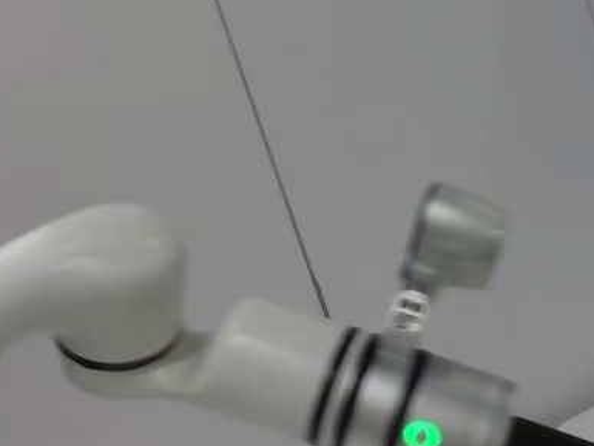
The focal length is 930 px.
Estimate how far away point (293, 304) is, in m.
0.894
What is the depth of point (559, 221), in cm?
100.0
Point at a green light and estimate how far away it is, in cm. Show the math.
Location: (421, 435)
Edge pixels: (401, 435), (440, 435)
Size in pixels = 440 - 401 = 39 px
Real size ≈ 1.9 cm
Depth = focal length * real size / size in pixels = 930 * 1.9 / 39 = 45.3 cm
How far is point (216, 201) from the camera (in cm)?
86.4
